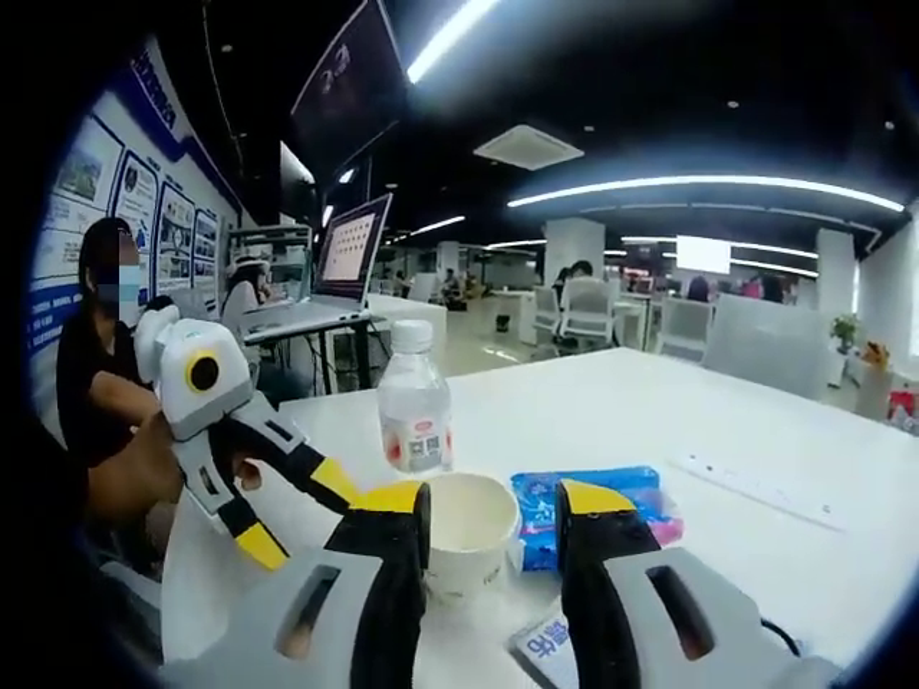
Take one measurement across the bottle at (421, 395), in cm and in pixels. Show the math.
Actual span ≈ 5.6 cm
Edges: (377, 397), (449, 394)
Apparent span = sqrt((449 - 377)^2 + (397 - 394)^2) = 72 px
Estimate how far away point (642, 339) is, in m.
3.130
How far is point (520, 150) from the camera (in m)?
2.757
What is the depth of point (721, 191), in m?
2.897
